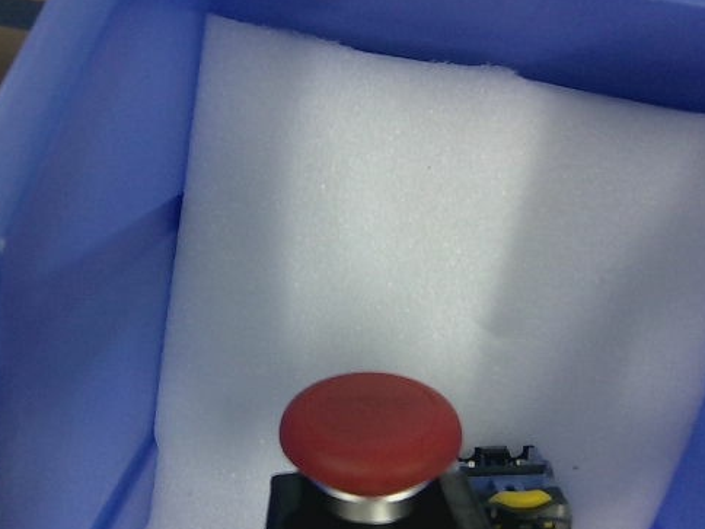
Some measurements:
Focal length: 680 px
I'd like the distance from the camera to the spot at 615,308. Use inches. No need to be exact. Roughly 9 inches
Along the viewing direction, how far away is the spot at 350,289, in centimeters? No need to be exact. Roughly 21 centimeters
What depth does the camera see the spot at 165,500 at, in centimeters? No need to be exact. Roughly 23 centimeters
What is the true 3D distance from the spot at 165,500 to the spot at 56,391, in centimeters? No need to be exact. Roughly 12 centimeters
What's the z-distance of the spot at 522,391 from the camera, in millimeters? Roughly 223 millimeters
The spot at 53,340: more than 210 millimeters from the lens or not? No
